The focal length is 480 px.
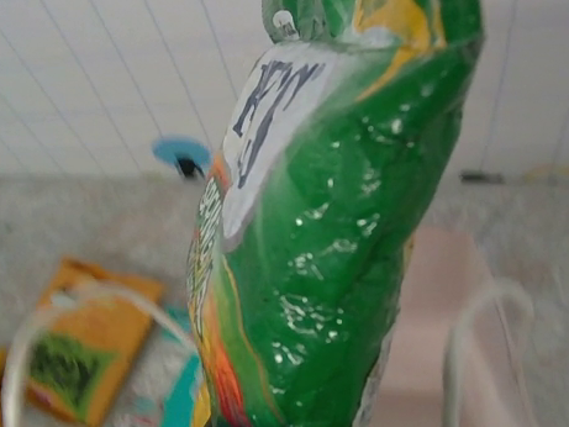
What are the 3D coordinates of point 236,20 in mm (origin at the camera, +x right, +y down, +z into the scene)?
(-49, -195, 500)

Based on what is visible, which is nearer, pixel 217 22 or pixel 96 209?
pixel 217 22

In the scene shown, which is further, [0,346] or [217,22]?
[0,346]

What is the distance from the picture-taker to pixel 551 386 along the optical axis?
419 mm

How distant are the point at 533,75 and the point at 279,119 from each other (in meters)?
0.492

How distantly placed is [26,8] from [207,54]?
21.0 centimetres

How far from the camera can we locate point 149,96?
60.8 centimetres

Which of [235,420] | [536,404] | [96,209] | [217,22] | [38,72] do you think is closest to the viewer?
[235,420]

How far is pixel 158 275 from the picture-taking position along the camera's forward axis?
590 millimetres

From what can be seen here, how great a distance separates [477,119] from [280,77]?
20.04 inches

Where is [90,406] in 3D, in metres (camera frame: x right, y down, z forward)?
(-0.202, 0.201, 0.482)

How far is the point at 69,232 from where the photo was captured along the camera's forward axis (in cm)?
67.4

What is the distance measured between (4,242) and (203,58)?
16.25 inches

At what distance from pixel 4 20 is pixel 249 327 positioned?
2.099 feet

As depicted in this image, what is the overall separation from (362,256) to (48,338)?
55.8 centimetres

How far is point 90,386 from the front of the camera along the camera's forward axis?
0.494 metres

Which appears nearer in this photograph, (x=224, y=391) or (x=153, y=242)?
(x=224, y=391)

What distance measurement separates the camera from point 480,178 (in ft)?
1.952

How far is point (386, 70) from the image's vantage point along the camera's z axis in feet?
0.182

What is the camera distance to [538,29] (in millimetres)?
444

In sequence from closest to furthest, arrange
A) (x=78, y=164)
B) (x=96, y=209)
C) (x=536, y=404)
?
(x=536, y=404) → (x=96, y=209) → (x=78, y=164)

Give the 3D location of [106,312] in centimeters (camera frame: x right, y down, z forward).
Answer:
(-19.8, 11.0, 52.4)

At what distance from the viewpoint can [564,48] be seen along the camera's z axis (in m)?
0.453
